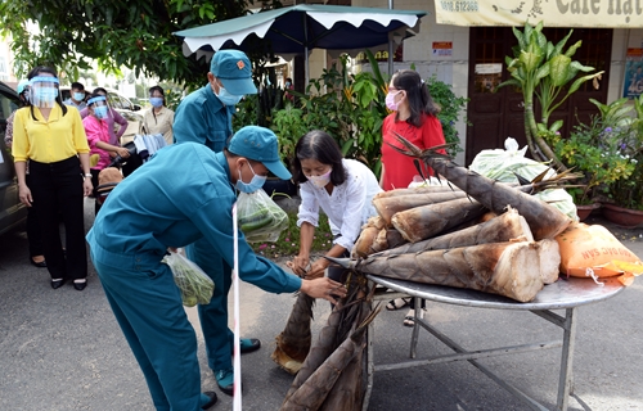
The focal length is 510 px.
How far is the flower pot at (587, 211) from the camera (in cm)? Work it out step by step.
Endpoints: (576, 208), (599, 205)
True size ≈ 26.1 cm
Size in the image = √((599 - 576)² + (208 - 205)²) = 23 px
Depth = focal length · true size / size in the image = 510 · 26.1 / 23 = 578.7 cm
